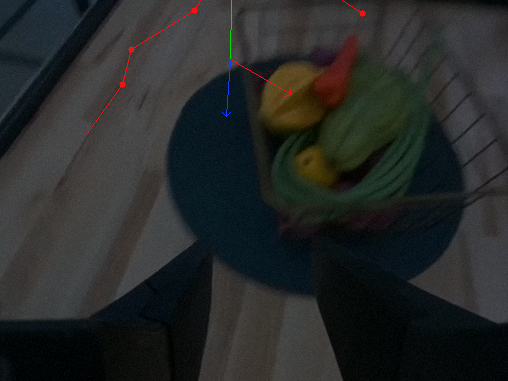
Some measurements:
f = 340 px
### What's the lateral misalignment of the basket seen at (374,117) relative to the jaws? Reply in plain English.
Roughly 0.122 m right.

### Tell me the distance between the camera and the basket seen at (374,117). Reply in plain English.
0.312 m.

